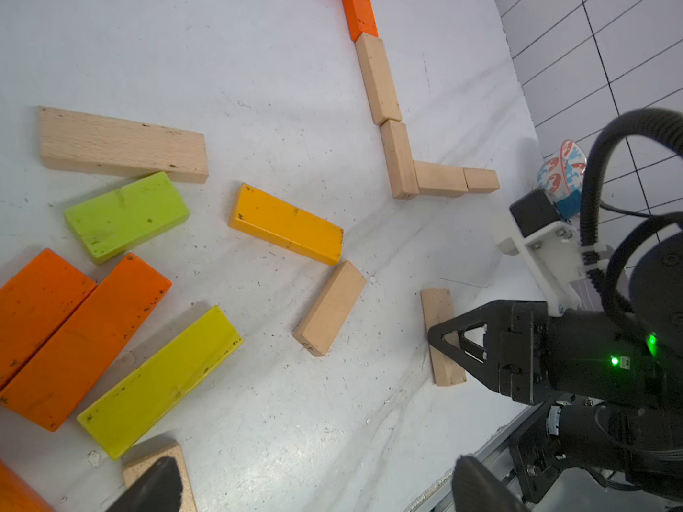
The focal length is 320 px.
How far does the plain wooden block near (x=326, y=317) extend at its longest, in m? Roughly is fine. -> 0.08 m
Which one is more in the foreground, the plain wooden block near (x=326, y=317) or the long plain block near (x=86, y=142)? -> the long plain block
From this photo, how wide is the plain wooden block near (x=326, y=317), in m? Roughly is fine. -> 0.03 m
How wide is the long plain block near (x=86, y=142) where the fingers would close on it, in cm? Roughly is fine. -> 3 cm
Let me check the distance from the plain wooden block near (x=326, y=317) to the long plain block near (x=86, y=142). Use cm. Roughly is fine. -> 18 cm
